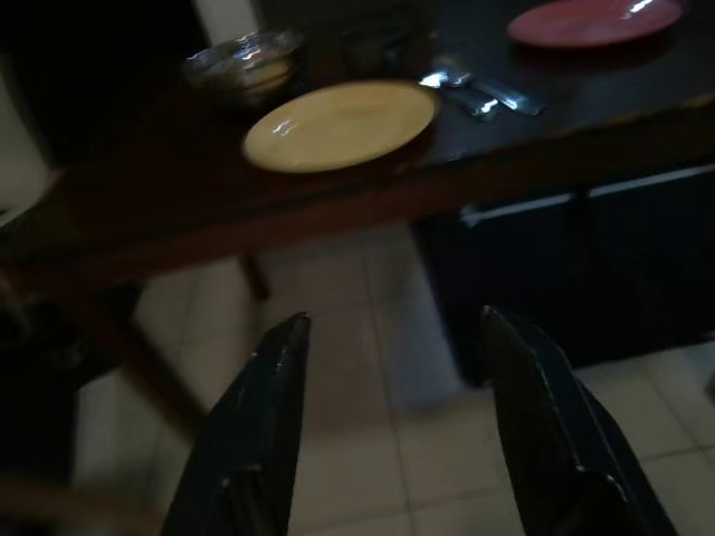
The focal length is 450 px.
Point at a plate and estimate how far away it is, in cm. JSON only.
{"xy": [341, 125], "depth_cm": 52.9}
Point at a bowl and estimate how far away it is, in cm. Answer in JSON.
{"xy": [247, 72], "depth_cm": 54.8}
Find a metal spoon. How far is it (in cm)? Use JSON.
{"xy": [507, 95], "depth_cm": 48.7}
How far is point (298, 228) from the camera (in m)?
0.445
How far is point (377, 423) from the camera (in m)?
0.988
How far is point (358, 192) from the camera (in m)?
0.426
